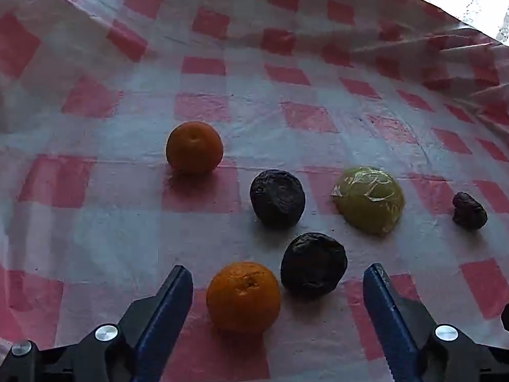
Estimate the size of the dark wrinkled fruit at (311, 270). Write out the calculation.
Physical size ≈ 3.9 cm
Edges: (300, 298), (326, 235)
Apparent size = √((326 - 300)² + (298 - 235)²) = 68 px
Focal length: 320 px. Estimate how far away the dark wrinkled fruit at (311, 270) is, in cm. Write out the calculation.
Distance = focal length · physical size / apparent size = 320 · 3.9 / 68 = 18.4 cm
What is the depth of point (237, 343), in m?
0.152
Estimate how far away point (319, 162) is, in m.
0.280
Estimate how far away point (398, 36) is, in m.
0.552
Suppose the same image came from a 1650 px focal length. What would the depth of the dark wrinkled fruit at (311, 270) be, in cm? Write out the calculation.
Distance = focal length · physical size / apparent size = 1650 · 3.9 / 68 = 94.6 cm
